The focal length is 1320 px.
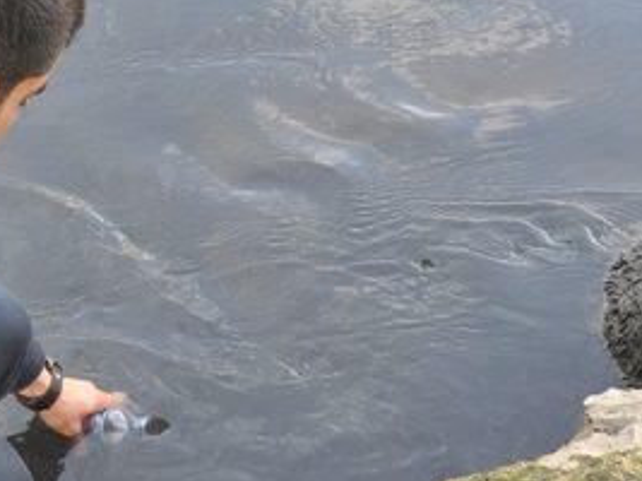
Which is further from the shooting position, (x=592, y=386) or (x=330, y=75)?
(x=330, y=75)

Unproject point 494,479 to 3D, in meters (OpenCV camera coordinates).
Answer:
(0.36, 0.50, 2.82)

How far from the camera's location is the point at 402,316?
153 inches

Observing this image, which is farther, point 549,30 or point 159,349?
point 549,30

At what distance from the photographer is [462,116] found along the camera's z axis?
15.0 feet

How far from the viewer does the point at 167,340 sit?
375 centimetres

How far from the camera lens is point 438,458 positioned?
353 centimetres

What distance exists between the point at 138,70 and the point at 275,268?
1.06m

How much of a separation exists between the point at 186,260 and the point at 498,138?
1190 mm

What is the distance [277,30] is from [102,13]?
658 mm

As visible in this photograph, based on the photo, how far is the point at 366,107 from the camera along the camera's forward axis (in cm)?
455

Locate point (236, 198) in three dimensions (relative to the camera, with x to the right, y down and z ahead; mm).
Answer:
(-269, -134, 4195)

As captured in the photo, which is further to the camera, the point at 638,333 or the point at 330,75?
the point at 330,75

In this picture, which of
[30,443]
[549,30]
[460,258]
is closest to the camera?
[30,443]

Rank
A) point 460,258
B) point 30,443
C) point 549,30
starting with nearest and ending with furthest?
point 30,443 < point 460,258 < point 549,30

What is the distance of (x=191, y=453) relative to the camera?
3.48m

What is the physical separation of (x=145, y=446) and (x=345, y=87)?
1.65 metres

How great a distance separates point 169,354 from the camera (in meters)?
3.71

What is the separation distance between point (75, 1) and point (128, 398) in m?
1.70

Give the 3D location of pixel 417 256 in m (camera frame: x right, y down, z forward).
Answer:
(0.29, 0.05, 4.05)

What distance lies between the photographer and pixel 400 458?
3514 millimetres

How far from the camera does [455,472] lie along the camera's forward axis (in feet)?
11.5

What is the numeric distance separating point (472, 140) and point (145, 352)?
1410 millimetres
